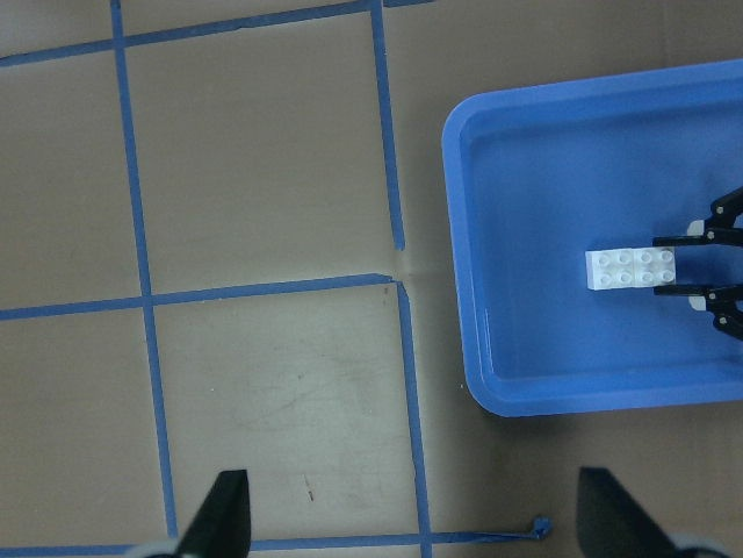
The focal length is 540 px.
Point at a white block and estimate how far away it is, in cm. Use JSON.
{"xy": [622, 267], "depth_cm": 43.5}
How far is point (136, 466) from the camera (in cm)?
51.0
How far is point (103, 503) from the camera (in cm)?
51.5
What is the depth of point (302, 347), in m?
0.49
